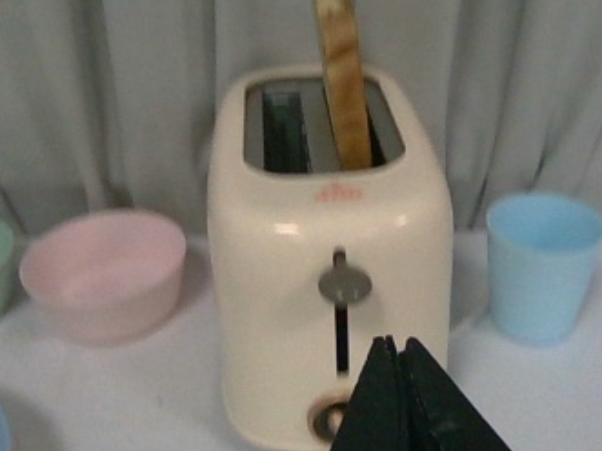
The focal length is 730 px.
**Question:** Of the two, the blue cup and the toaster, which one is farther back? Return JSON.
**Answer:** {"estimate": "blue cup"}

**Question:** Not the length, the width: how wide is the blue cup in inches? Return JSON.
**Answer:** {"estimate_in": 2.5}

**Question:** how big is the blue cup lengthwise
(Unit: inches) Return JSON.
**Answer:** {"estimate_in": 4.1}

